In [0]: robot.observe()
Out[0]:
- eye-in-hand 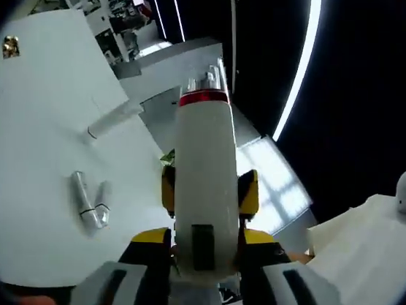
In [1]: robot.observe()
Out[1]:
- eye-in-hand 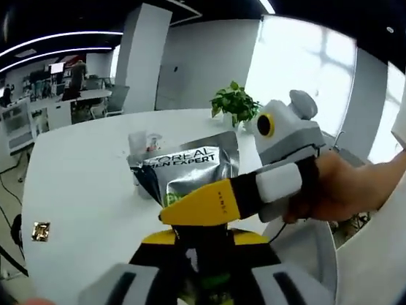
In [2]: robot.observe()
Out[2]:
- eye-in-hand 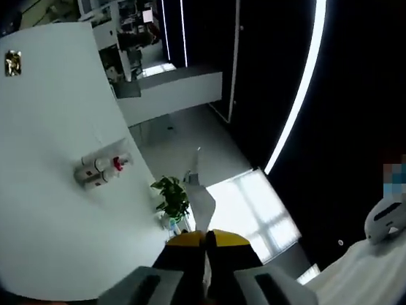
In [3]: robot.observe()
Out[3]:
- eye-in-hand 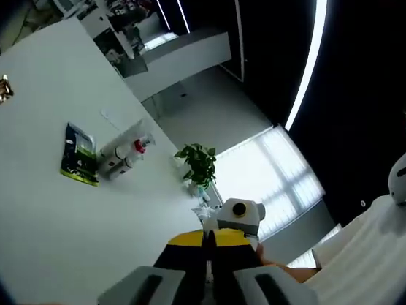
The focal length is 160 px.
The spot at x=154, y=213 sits 1.7 feet from the camera.
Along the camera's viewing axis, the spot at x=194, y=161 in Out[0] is 0.3 feet out.
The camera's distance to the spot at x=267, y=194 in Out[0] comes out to 8.2 feet.
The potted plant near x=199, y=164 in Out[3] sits 3.9 feet from the camera.
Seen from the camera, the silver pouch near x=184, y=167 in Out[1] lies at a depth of 0.4 feet.
